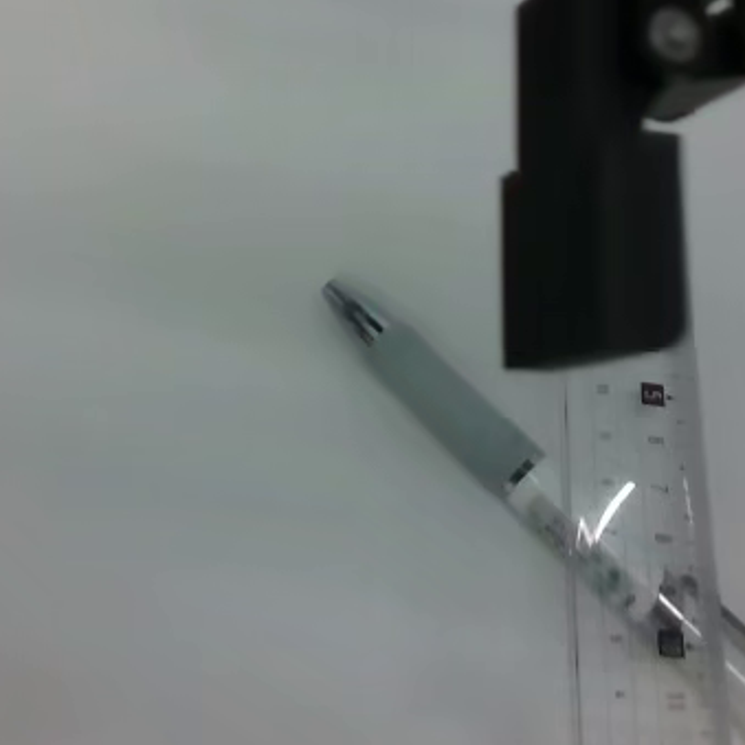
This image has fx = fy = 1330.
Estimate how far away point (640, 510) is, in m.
0.260
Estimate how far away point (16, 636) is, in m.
0.244
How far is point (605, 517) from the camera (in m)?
0.259
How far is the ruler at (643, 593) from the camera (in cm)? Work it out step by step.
Actual size ≈ 2.8 cm
Opposite edges: (570, 597), (715, 590)
Size in pixels = √((715 - 570)² + (597 - 590)²) = 145 px
Depth = focal length · actual size / size in pixels = 1330 · 2.8 / 145 = 25.7 cm
